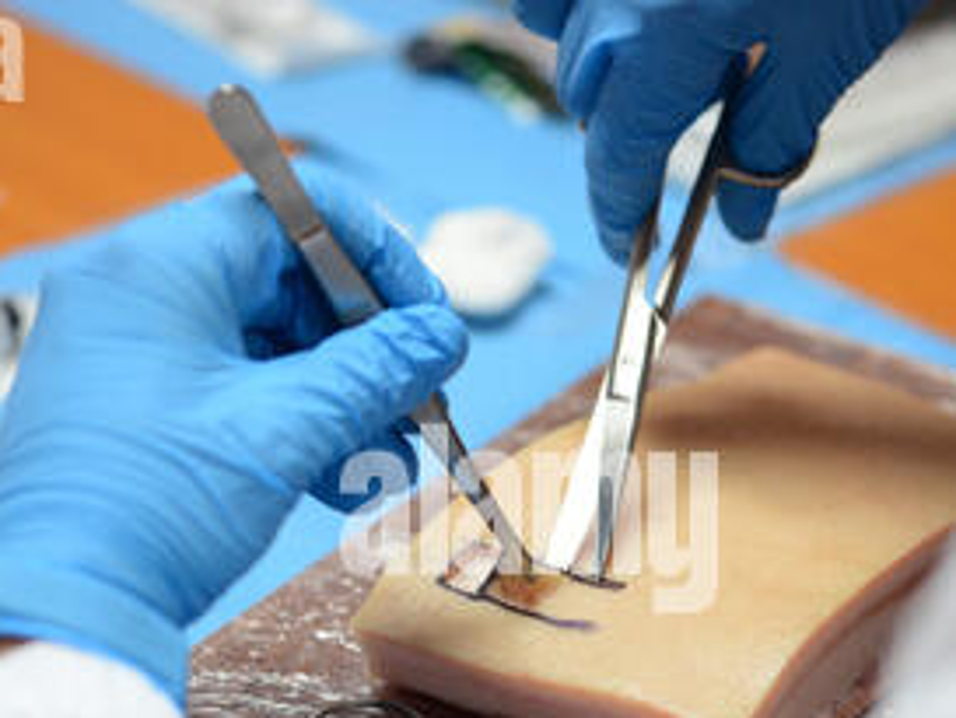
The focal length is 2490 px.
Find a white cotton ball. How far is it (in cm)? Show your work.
Pixel: (488, 260)
Opposite edges: (421, 253), (544, 264)
Span in pixels = √((544 - 421)² + (264 - 253)²) = 123 px
Actual span ≈ 4.4 cm
Depth = focal length · actual span / span in pixels = 2490 · 4.4 / 123 = 89.1 cm
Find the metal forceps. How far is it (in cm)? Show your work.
Pixel: (348, 292)
Opposite edges: (218, 89), (527, 572)
Span in pixels = √((527 - 218)² + (572 - 89)²) = 573 px
Actual span ≈ 14.7 cm
Depth = focal length · actual span / span in pixels = 2490 · 14.7 / 573 = 63.9 cm
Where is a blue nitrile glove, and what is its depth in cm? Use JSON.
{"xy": [173, 429], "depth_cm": 61.3}
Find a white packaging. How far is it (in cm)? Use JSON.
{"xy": [894, 106], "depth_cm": 104.9}
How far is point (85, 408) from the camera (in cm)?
61.3
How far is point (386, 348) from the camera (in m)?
0.645
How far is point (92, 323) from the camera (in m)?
0.634
